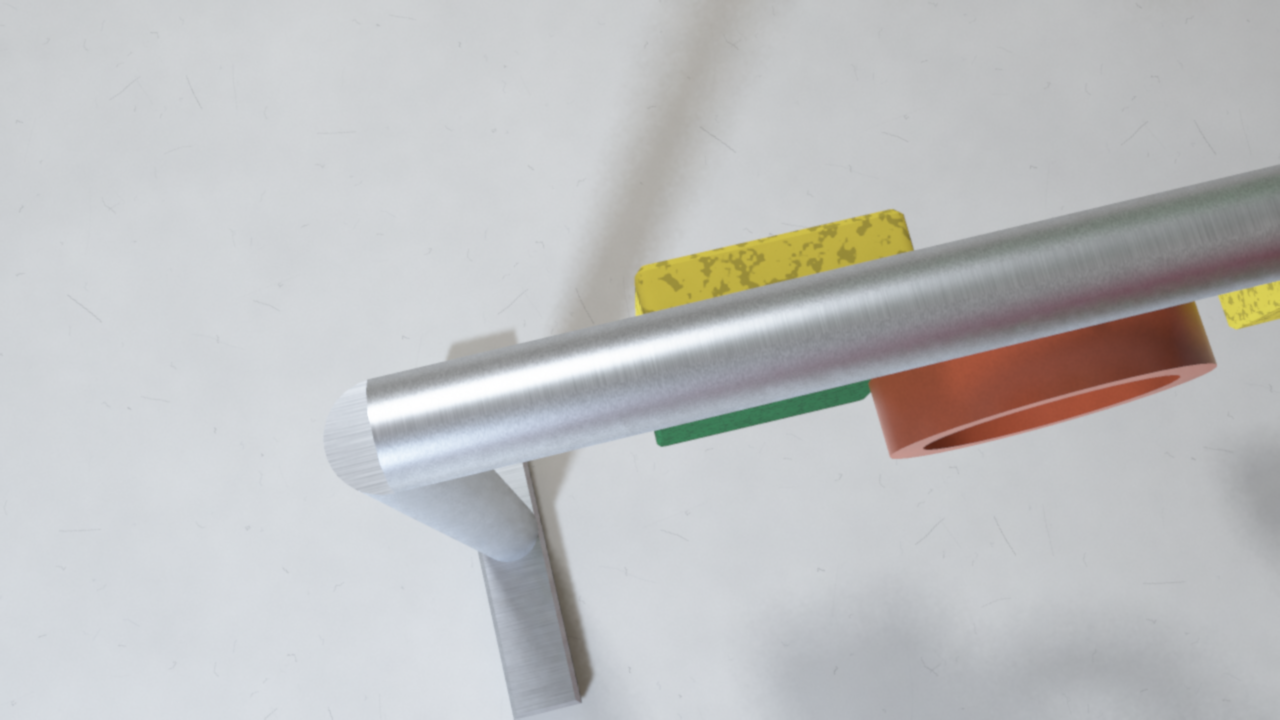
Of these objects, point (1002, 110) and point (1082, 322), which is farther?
point (1002, 110)

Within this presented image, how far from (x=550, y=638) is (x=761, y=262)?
0.29 m

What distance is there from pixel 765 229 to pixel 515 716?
9.85 inches

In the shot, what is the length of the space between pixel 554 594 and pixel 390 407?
302mm

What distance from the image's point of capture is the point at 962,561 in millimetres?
590

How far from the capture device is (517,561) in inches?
22.78

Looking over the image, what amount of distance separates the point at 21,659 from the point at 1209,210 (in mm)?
521

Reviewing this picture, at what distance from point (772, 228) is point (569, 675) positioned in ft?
0.74

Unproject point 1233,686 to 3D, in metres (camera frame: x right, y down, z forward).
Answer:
(0.262, 0.144, 0.579)

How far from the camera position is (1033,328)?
30.0cm

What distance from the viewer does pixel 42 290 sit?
24.28 inches

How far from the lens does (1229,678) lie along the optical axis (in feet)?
1.90

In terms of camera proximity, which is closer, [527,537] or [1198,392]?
[527,537]

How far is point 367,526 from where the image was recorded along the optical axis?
0.59 meters

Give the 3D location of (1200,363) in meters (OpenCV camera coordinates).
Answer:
(0.152, 0.001, 0.355)

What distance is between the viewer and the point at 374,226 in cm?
62.3

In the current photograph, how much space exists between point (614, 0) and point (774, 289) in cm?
38.4

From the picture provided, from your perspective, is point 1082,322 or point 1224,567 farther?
point 1224,567

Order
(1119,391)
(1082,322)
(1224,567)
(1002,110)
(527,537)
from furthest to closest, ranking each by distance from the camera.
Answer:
(1002,110)
(1224,567)
(527,537)
(1119,391)
(1082,322)

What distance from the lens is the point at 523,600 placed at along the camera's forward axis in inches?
22.64

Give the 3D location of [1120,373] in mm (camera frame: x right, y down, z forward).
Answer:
(126, 4, 343)

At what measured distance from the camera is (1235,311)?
480mm

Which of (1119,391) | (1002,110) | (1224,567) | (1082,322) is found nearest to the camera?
(1082,322)
